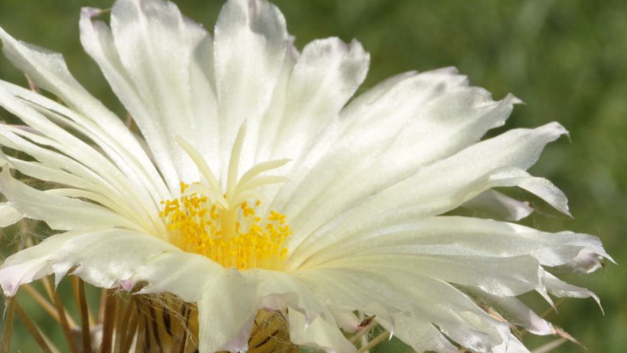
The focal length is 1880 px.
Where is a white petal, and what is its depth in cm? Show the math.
Location: (427, 190)
Endpoints: (291, 248), (562, 132)
Size in the image = √((562 - 291)² + (248 - 132)²) = 295 px
Actual size ≈ 3.3 cm
Distance from the camera = focal length · actual size / size in the image = 1880 · 3.3 / 295 = 21.0 cm
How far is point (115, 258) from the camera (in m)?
0.189
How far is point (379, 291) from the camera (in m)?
0.193
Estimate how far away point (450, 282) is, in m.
0.198
